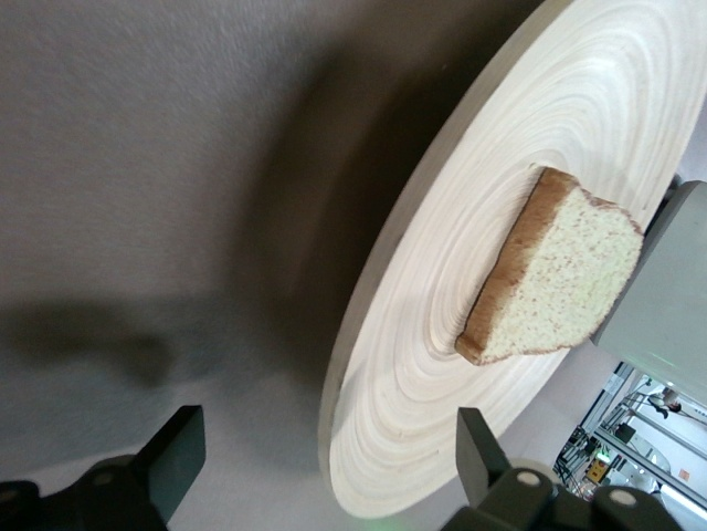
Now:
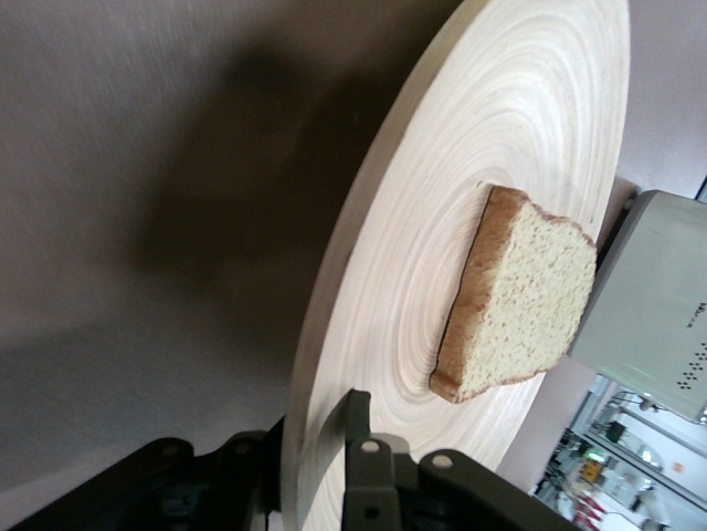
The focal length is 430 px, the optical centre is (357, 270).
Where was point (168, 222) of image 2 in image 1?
[276, 149]
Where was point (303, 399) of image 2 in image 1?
moved
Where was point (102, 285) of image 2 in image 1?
[217, 202]
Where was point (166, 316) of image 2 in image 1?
[262, 241]
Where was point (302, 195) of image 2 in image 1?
[387, 139]
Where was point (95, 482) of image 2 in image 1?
on the gripper
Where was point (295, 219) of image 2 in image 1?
[378, 163]
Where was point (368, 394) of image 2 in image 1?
moved
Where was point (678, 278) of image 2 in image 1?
out of view
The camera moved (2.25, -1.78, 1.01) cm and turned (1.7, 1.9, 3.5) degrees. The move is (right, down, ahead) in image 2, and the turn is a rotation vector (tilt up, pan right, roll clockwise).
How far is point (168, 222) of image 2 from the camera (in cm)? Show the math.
Match in image 1: (276, 149)
Lens distortion: small
With the camera's turn undone = (276, 149) rotated by (-1.7, -1.9, -3.5) degrees = (255, 167)
Disparity in x = 255 - 168 = 87 px
Pixels from centre = 255 - 357 = -102 px
Depth = (focal length * move right - pixels from centre * move ahead) / disparity = (430 * 2.25 - (-102) * 1.01) / 87 = (967.5 - (-103.02)) / 87 = 1070.52 / 87 = 12.3 cm
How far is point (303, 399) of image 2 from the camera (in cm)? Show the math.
Match in image 1: it moved, so can't triangulate
Depth by eye: about 10.7 cm
